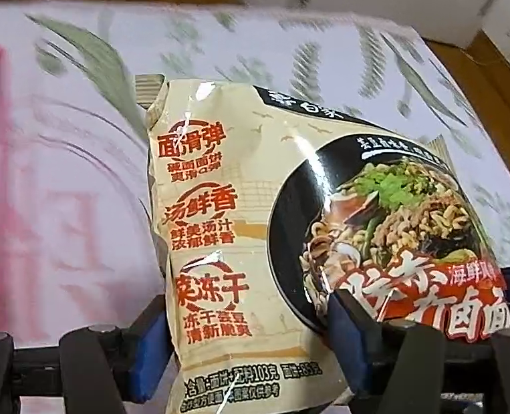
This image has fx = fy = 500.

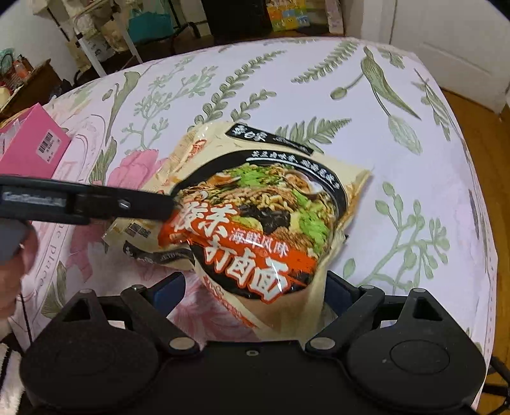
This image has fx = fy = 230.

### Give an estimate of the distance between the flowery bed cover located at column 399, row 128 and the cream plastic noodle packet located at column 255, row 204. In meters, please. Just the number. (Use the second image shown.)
0.188

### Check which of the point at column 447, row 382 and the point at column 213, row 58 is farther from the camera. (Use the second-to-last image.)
point at column 213, row 58

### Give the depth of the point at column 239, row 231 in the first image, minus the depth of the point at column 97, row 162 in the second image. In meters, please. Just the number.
-0.116

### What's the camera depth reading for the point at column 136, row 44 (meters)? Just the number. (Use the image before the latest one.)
0.524

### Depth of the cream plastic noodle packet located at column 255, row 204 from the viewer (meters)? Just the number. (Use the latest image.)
0.129

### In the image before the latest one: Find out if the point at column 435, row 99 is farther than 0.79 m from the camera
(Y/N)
N

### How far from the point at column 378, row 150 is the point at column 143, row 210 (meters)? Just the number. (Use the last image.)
0.200

